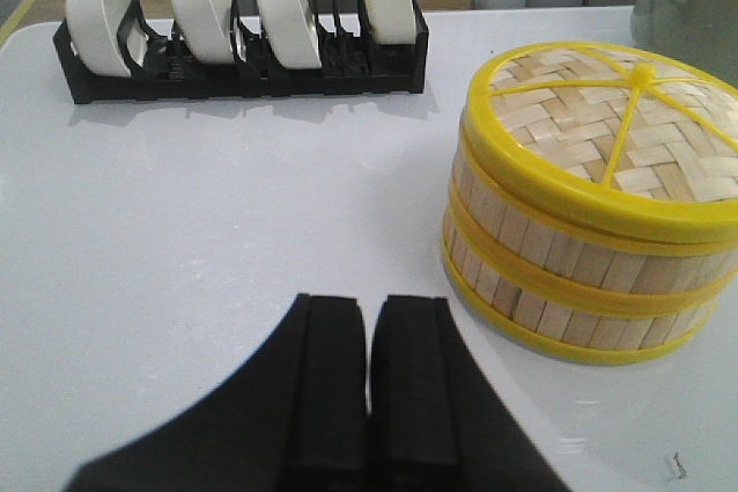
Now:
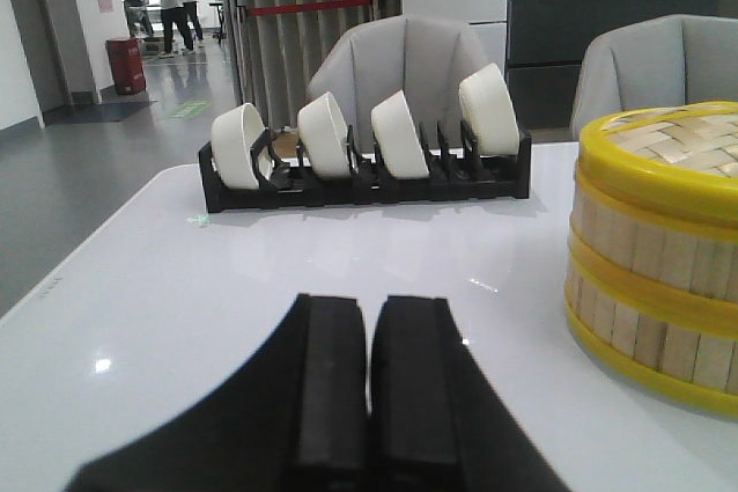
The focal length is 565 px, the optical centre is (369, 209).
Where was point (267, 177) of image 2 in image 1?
[140, 61]
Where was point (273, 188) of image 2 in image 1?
[148, 76]
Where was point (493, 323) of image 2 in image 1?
[376, 257]
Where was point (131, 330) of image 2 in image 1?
[5, 272]
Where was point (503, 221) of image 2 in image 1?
[395, 124]
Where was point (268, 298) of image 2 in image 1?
[153, 227]
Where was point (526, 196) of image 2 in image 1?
[421, 90]
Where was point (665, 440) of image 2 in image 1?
[508, 382]
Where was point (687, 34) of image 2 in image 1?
out of view
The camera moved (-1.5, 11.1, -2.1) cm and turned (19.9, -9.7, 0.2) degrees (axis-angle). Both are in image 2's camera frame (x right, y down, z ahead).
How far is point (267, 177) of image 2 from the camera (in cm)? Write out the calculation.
In image 1: (140, 61)
Lens distortion: small
Corrected for the turn = (140, 61) rotated by (-19.9, 9.7, -0.2) degrees = (250, 264)
Parallax in y = 264 - 177 = 87 px
Pixels from centre = 264 - 209 = 55 px
Depth = (focal length * move down - pixels from centre * move ahead) / parallax = (565 * 11.1 - 55 * (-2.1)) / 87 = (6271.5 - (-115.5)) / 87 = 6387 / 87 = 73.4 cm
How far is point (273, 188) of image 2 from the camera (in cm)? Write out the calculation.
In image 1: (148, 76)
Lens distortion: small
Corrected for the turn = (148, 76) rotated by (-19.9, 9.7, -0.2) degrees = (256, 277)
Parallax in y = 277 - 188 = 89 px
Pixels from centre = 277 - 209 = 68 px
Depth = (focal length * move down - pixels from centre * move ahead) / parallax = (565 * 11.1 - 68 * (-2.1)) / 89 = (6271.5 - (-142.8)) / 89 = 6414.3 / 89 = 72.1 cm
